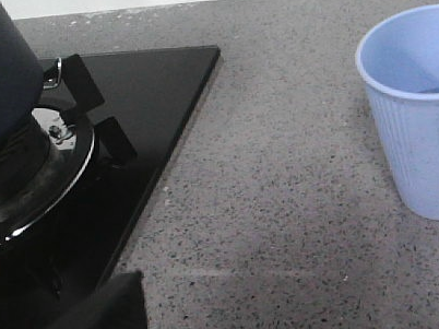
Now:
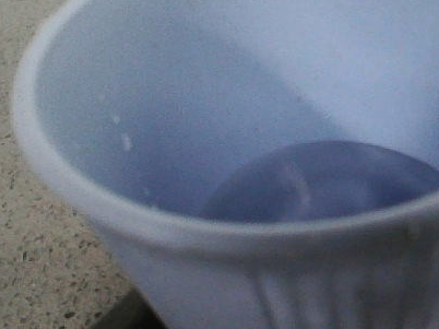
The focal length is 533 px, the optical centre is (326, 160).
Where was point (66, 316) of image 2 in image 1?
[330, 158]
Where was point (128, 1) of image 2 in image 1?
[397, 28]
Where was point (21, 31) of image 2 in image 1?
[269, 16]
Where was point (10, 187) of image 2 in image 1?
[288, 103]
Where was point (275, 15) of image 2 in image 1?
out of view
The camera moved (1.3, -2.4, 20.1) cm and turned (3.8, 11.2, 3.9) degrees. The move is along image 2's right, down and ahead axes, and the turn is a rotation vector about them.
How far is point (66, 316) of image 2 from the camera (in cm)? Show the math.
In image 1: (330, 158)
Lens distortion: small
Without the rotation = (330, 158) rotated by (-3.8, -11.2, -3.9) degrees = (226, 197)
Parallax in x = 226 - 66 = 160 px
Pixels from centre = 226 - 326 = -100 px
Depth = (focal length * move right - pixels from centre * move ahead) / parallax = (533 * 1.3 - (-100) * 20.1) / 160 = (692.9 - (-2010)) / 160 = 2702.9 / 160 = 16.9 cm
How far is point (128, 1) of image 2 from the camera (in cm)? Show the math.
In image 1: (397, 28)
Lens distortion: small
Without the rotation = (397, 28) rotated by (-3.8, -11.2, -3.9) degrees = (284, 65)
Parallax in x = 284 - 128 = 156 px
Pixels from centre = 284 - 326 = -42 px
Depth = (focal length * move right - pixels from centre * move ahead) / parallax = (533 * 1.3 - (-42) * 20.1) / 156 = (692.9 - (-844.2)) / 156 = 1537.1 / 156 = 9.9 cm
